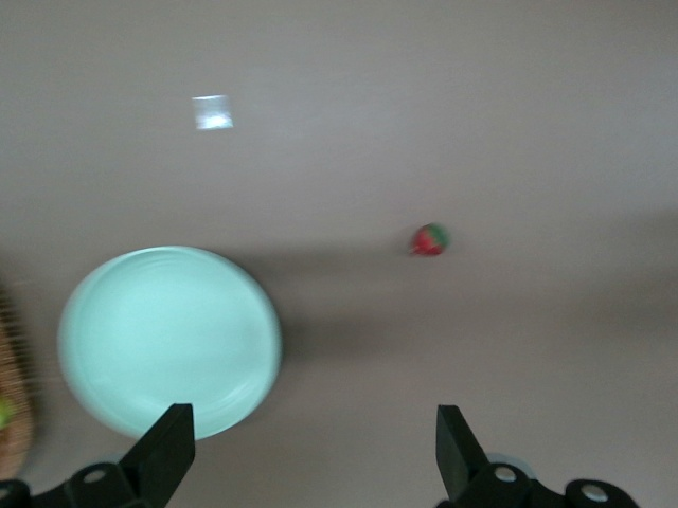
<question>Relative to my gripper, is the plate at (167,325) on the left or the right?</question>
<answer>left</answer>
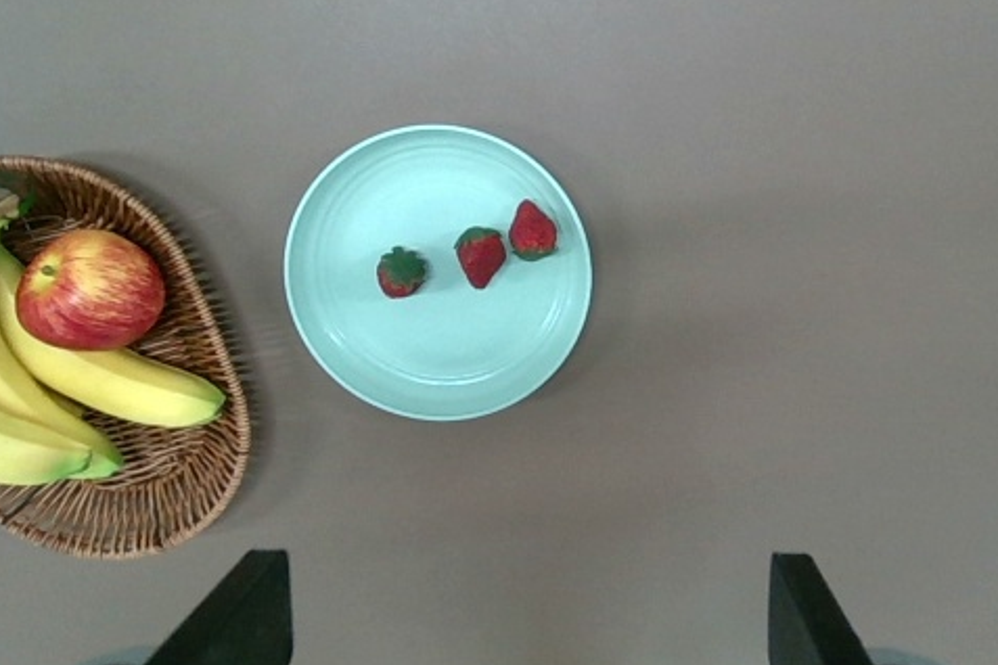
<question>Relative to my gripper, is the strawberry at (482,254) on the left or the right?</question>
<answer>left</answer>
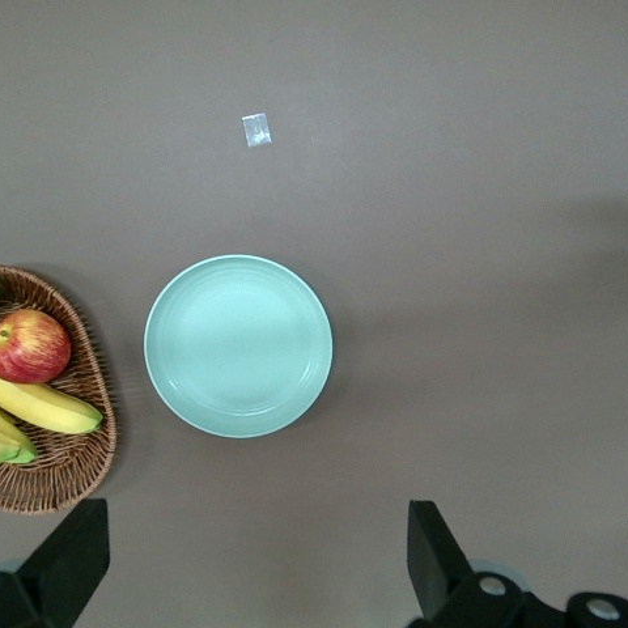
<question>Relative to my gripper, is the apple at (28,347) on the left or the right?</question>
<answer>left</answer>
